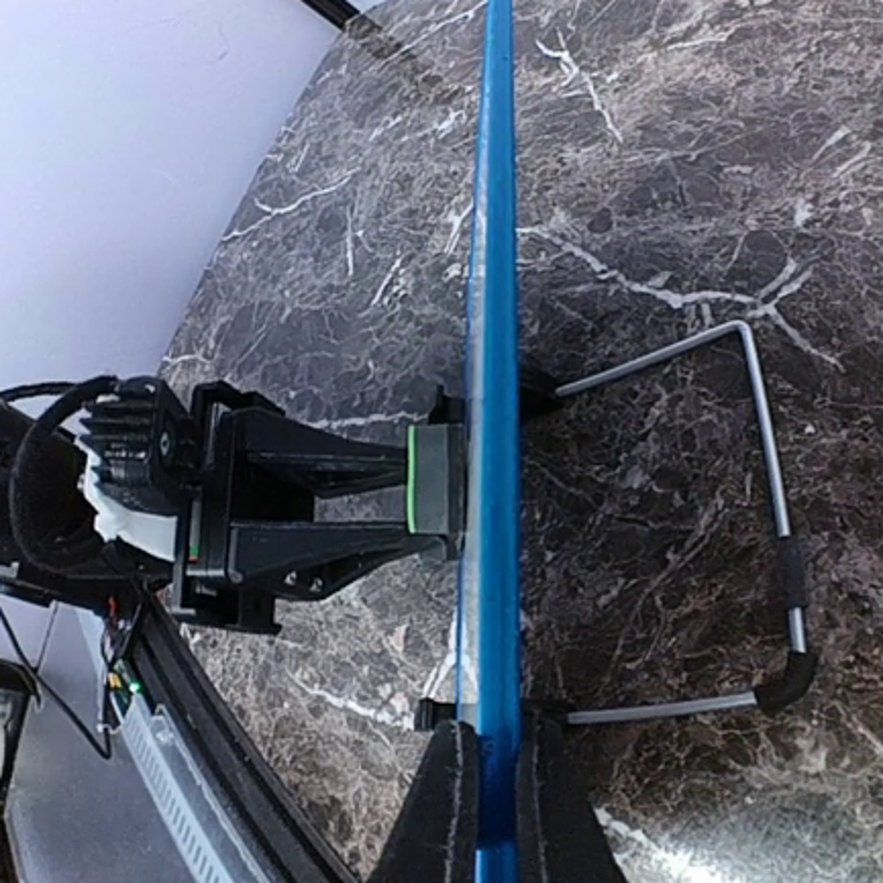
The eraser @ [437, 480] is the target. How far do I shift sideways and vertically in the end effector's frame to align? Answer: It's 0.020 meters to the left and 0.042 meters down in the gripper's frame.
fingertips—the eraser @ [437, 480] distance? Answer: 0.148 meters away.
